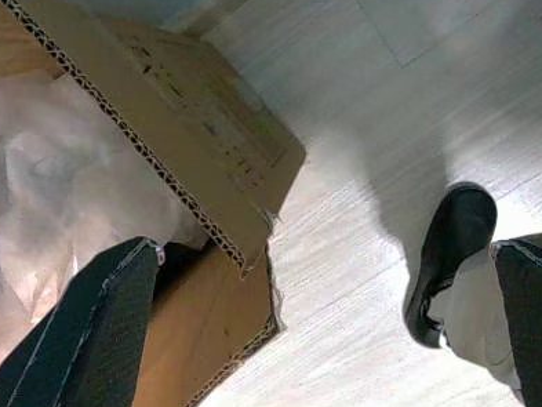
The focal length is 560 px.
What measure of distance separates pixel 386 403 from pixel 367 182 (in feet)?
0.92

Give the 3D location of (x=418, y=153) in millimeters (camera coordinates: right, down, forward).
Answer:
(165, -56, 622)

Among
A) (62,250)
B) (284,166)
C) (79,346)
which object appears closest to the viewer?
(79,346)

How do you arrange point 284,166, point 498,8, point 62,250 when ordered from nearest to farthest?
point 62,250 < point 284,166 < point 498,8

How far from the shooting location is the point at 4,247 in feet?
1.01

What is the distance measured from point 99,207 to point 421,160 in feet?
1.32

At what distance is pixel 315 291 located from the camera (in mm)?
674

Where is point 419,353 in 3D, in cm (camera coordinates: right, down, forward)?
(18.0, 18.2, 67.1)

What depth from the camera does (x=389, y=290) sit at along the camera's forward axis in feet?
2.17

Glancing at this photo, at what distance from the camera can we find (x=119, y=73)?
27.7 centimetres

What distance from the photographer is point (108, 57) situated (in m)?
0.28

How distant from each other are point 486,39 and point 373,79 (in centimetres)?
12.6

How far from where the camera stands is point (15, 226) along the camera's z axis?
0.995 ft

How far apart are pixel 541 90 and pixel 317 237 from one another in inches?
11.55

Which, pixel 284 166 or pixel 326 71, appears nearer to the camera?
pixel 284 166

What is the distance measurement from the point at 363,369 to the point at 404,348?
0.189 feet

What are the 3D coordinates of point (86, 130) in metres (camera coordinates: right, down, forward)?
(-0.104, -0.041, 0.317)

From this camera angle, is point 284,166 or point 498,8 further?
point 498,8

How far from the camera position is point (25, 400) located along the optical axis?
68mm

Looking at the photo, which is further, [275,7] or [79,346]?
[275,7]

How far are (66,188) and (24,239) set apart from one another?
0.115 feet

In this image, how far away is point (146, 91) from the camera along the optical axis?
298mm

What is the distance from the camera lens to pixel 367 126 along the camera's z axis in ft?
2.05
